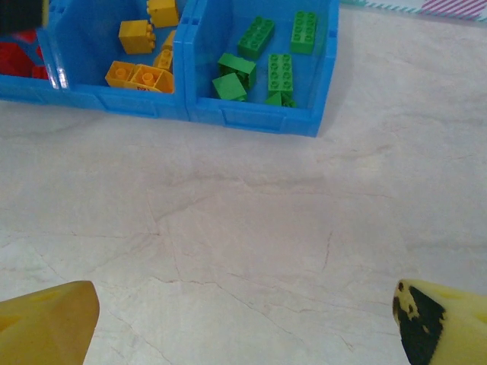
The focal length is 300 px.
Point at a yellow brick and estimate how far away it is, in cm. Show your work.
Location: (135, 34)
Opposite edges: (136, 21), (138, 53)
Size in the image = √((138 - 136)² + (53 - 21)²) = 32 px
Real size ≈ 4.3 cm
Depth = focal length × real size / size in the image = 300 × 4.3 / 32 = 40.3 cm
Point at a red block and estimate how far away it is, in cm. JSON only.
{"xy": [16, 64], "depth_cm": 40.5}
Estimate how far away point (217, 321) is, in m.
0.29
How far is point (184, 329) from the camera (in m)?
0.29
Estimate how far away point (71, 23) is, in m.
0.33
